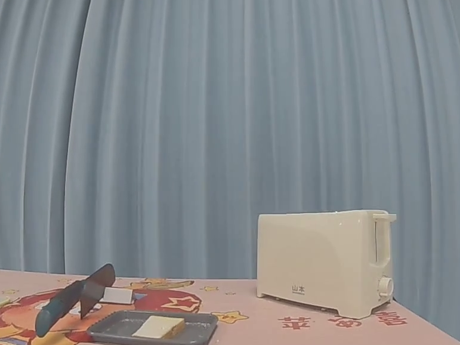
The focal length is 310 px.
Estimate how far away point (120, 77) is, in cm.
129.0
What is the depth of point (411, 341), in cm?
33.8
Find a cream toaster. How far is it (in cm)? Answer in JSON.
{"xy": [314, 259], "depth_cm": 48.6}
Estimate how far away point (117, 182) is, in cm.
129.7
